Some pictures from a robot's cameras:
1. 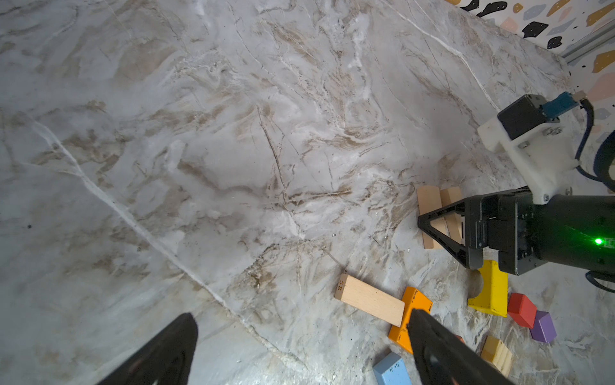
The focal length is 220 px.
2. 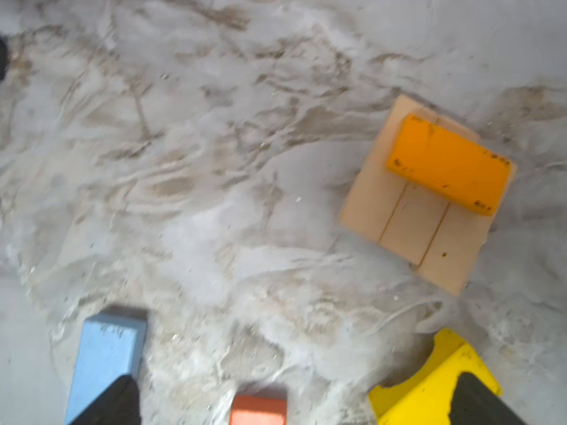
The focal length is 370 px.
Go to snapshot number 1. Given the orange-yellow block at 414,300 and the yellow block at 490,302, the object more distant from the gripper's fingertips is the yellow block.
